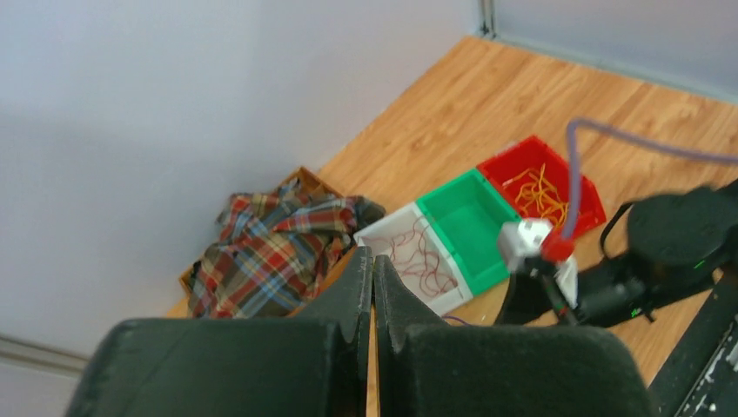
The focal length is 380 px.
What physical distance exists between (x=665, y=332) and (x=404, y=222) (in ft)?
1.317

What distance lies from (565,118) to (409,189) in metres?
0.343

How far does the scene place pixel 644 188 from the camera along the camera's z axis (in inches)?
24.44

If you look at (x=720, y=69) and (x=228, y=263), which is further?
(x=720, y=69)

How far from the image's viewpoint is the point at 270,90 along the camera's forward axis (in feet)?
2.281

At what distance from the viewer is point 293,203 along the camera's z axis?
0.659m

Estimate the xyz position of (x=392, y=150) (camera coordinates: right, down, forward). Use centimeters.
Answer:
(3.7, -13.8, 84.0)

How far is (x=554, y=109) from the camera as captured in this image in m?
0.769

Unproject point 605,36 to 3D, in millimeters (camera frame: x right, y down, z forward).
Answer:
(506, -389, 818)

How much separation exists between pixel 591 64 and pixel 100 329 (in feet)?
3.896

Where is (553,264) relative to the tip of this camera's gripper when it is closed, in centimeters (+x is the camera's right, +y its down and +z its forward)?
(14.5, 2.4, 15.4)

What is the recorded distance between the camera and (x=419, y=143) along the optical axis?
828mm

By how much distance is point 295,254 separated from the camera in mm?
588

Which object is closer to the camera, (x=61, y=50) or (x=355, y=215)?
(x=61, y=50)

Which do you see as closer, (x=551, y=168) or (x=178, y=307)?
(x=551, y=168)

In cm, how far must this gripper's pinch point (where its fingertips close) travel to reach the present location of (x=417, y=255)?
52.9

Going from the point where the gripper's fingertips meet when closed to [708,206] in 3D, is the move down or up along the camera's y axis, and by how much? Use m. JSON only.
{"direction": "up", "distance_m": 0.023}

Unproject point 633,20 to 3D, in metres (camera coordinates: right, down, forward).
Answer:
(0.524, -0.391, 0.755)

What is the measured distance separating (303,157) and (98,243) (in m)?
0.406

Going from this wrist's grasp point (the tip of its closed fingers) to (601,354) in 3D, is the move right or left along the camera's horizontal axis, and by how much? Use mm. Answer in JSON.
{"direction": "right", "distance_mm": 21}

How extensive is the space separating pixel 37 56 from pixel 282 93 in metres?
0.352

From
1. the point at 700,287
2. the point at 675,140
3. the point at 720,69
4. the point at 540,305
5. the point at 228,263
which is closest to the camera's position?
the point at 700,287

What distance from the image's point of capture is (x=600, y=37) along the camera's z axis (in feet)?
2.717

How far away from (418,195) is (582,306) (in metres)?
0.452

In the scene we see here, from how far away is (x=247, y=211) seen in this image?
0.656 metres

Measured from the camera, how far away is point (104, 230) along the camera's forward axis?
617mm

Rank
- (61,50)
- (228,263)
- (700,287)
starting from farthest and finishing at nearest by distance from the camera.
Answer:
(228,263), (61,50), (700,287)
